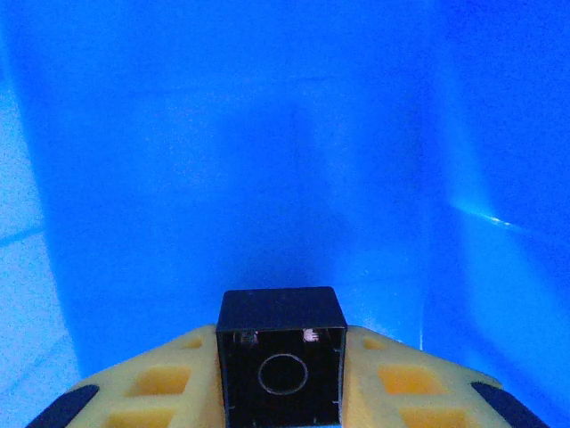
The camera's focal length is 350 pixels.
What depth would a depth sensor at the camera report for pixel (x=83, y=323)?
(a) 17.7 centimeters
(b) 8.2 centimeters
(c) 12.1 centimeters
Answer: (c) 12.1 centimeters
Work out how far pixel (x=100, y=80) is from the camera's viewpoint.
(a) 5.2 centimeters
(b) 10.1 centimeters
Answer: (b) 10.1 centimeters
Judging from the image, how far is pixel (x=133, y=69) from pixel (x=87, y=28)?
Answer: 1.6 centimeters
Camera distance of pixel (x=87, y=28)?
(a) 19.6 centimeters
(b) 9.8 centimeters
Answer: (b) 9.8 centimeters
